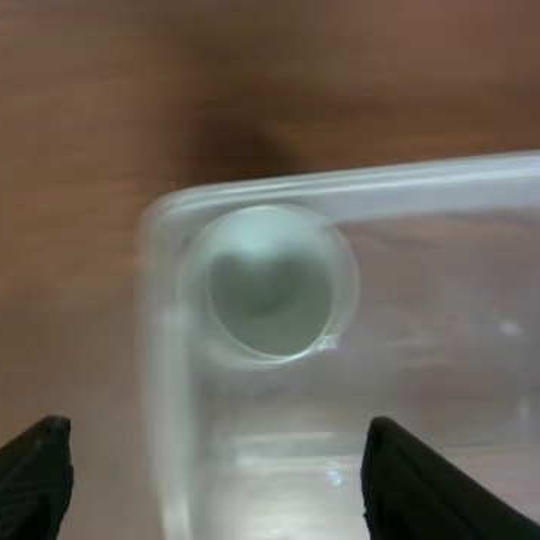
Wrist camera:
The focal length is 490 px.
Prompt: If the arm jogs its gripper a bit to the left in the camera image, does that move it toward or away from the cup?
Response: Away from.

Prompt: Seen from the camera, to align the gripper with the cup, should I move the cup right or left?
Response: Left.

